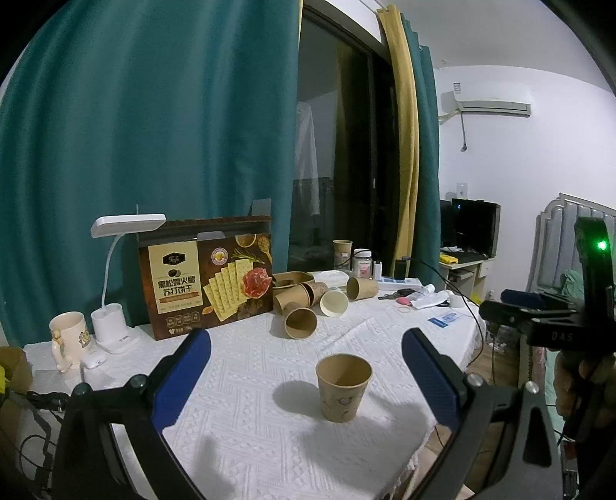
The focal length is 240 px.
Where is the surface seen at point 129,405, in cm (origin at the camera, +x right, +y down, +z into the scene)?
(-5.7, 4.7, 5.0)

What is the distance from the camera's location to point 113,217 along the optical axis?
0.877ft

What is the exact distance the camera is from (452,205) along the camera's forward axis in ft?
5.716

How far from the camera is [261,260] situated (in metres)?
0.596

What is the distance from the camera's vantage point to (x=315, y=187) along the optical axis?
1591mm

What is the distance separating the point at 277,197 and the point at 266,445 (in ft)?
2.013

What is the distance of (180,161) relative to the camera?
0.496m

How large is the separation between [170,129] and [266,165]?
0.964 ft

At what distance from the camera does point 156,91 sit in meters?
0.382

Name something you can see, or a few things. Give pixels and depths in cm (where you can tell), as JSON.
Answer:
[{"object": "white desk lamp", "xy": [116, 308], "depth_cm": 41.2}, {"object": "cracker box", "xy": [210, 279], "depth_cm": 51.1}, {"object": "brown paper cup", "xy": [343, 389], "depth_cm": 25.3}, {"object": "white tablecloth", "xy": [246, 385], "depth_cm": 35.3}, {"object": "mug", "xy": [67, 333]}]

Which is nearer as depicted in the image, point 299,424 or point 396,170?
point 299,424

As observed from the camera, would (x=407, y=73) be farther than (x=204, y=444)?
Yes

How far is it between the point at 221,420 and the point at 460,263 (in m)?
1.478

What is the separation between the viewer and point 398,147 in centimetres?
115.6

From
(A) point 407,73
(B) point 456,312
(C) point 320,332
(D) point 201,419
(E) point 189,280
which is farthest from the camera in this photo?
(A) point 407,73

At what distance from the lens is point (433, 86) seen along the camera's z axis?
1.225 meters

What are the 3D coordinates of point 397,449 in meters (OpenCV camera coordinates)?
(0.121, 0.246, 0.221)

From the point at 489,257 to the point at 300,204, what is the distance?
61.64 inches
